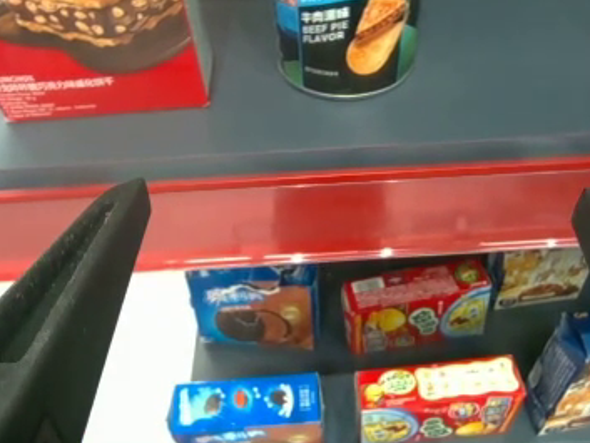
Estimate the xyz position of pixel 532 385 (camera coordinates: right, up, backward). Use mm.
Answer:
(228, -157, -509)

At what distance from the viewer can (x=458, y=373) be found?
47.1 centimetres

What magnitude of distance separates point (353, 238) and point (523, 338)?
418 millimetres

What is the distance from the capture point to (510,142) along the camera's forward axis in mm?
225

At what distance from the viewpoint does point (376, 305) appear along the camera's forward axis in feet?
1.716

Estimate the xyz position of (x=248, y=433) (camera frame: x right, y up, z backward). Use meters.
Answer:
(-0.039, -0.182, -0.467)

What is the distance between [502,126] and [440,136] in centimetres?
2.8

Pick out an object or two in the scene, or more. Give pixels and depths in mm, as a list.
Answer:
- wafer box (77, 10): 213 mm
- dark green chip can (348, 10): 218 mm

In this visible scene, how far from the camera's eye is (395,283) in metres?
0.534

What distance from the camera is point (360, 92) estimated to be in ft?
0.806

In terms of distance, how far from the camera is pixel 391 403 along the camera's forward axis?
46.1 centimetres

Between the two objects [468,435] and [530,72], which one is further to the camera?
[468,435]

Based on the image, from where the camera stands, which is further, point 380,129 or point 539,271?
point 539,271

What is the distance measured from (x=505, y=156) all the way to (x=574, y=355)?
290 millimetres

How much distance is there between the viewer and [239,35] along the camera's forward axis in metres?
0.286

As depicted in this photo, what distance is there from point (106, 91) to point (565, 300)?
540 millimetres

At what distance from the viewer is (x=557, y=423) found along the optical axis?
19.49 inches

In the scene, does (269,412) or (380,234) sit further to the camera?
(269,412)
